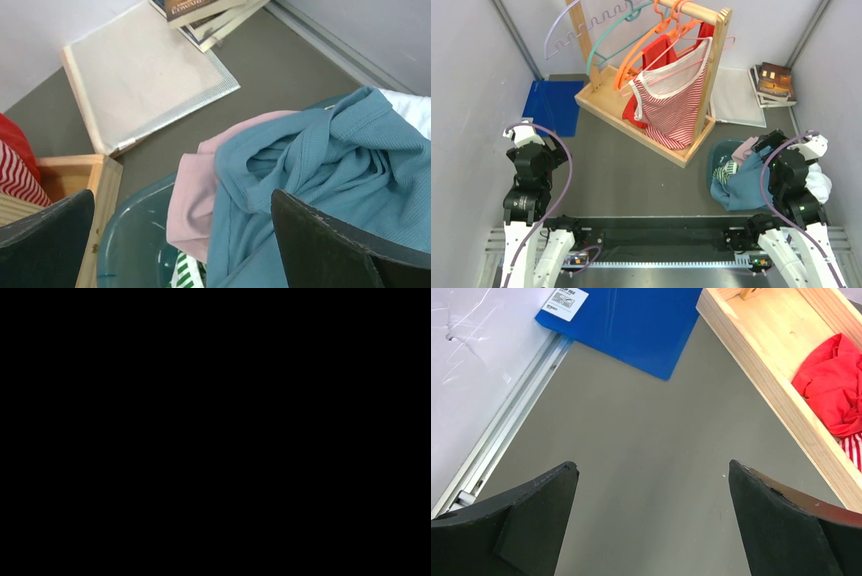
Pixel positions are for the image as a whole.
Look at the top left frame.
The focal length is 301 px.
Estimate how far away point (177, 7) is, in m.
0.49
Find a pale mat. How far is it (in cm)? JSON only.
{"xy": [144, 76], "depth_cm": 51.9}
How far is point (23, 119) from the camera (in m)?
0.63
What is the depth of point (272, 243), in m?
0.25
